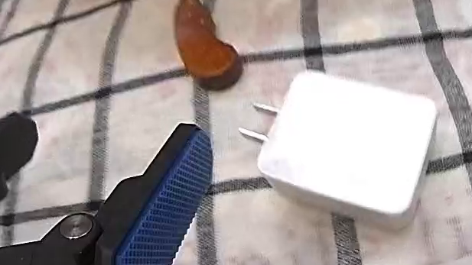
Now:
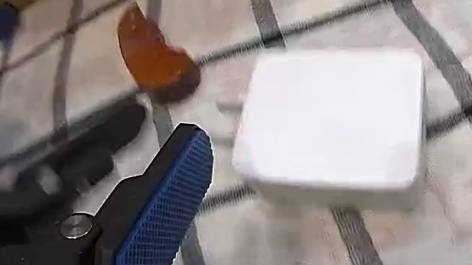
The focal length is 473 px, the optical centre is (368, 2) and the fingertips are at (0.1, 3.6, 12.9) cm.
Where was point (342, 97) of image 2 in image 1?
[362, 124]
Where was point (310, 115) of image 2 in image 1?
[332, 134]
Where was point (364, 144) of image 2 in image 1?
[371, 169]
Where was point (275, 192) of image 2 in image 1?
[285, 190]
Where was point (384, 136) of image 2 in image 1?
[389, 166]
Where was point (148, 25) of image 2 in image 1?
[203, 13]
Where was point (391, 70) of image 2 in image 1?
[407, 107]
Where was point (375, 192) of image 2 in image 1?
[369, 211]
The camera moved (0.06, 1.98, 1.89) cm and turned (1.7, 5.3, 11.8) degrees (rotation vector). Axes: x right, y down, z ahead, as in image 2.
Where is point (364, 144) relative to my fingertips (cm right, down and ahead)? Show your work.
Match in image 1: (371, 169)
Lens distortion: too large to triangulate
Depth by eye ≈ 12.3 cm
Right of the camera = (x - centre x) * depth / focal length = (364 - 368) * 12.3 / 473 = -0.1 cm
Down from the camera = (y - centre y) * depth / focal length = (144 - 2) * 12.3 / 473 = 3.7 cm
Offset = (right, down, depth) - fingertips = (-0.1, 3.7, 12.3) - (0.1, 3.6, 12.9) = (-0.2, 0.1, -0.6) cm
If I closed now, would that point be between the fingertips? yes
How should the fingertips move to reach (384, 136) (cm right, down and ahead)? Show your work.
Match in image 1: (389, 166)
Lens distortion: too large to triangulate
Depth by eye ≈ 12.4 cm
Right of the camera = (x - centre x) * depth / focal length = (384 - 368) * 12.4 / 473 = 0.4 cm
Down from the camera = (y - centre y) * depth / focal length = (136 - 2) * 12.4 / 473 = 3.5 cm
Offset = (right, down, depth) - fingertips = (0.4, 3.5, 12.4) - (0.1, 3.6, 12.9) = (0.3, -0.1, -0.5) cm
If I closed now, would that point be between the fingertips? yes
